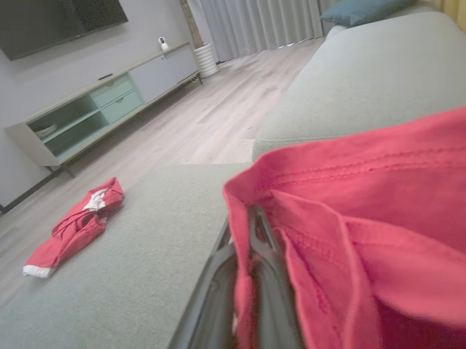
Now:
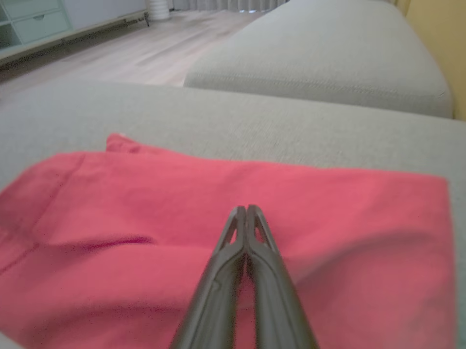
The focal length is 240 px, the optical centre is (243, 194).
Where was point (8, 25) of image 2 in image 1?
[99, 112]
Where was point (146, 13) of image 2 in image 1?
[198, 73]
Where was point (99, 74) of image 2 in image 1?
[171, 137]
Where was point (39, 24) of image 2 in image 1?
[120, 105]
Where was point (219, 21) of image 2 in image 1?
[261, 62]
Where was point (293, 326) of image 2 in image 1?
on the gripper
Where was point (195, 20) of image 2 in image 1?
[240, 67]
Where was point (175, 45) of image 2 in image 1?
[228, 96]
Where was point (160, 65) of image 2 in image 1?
[219, 118]
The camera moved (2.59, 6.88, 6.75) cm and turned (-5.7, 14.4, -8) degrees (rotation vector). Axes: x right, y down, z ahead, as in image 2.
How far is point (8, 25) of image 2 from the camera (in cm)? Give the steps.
Match in image 1: (99, 112)
Lens distortion: too large to triangulate
Estimated depth ≈ 152.4 cm
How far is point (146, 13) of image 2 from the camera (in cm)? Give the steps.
Match in image 1: (198, 73)
Lens distortion: small
Without the rotation = (198, 73) rotated by (5.7, -14.4, 8) degrees = (148, 20)
Disparity in y = 20 - 13 = 7 px, too small to triangulate
Estimated depth ≈ 259.9 cm
